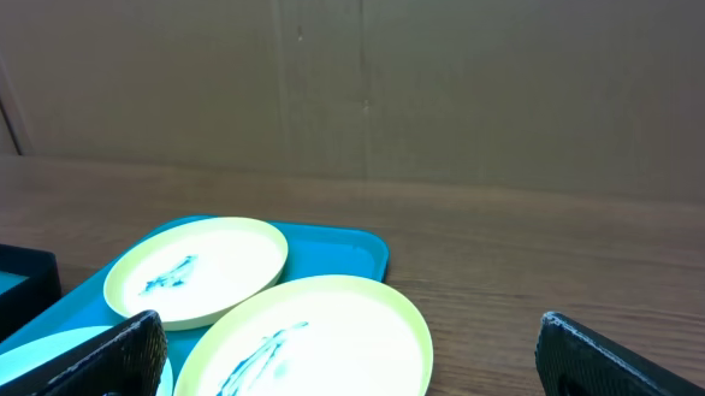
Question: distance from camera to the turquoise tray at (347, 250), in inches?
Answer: Maybe 18.0 in.

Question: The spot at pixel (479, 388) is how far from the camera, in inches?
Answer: Looks like 11.4 in.

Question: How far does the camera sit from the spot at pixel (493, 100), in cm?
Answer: Maybe 54.5 cm.

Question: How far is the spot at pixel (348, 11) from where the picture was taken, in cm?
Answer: Estimated at 55.0 cm.

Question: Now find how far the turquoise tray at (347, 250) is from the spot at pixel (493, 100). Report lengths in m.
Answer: Approximately 0.298 m.

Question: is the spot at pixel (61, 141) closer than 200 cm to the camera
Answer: Yes.

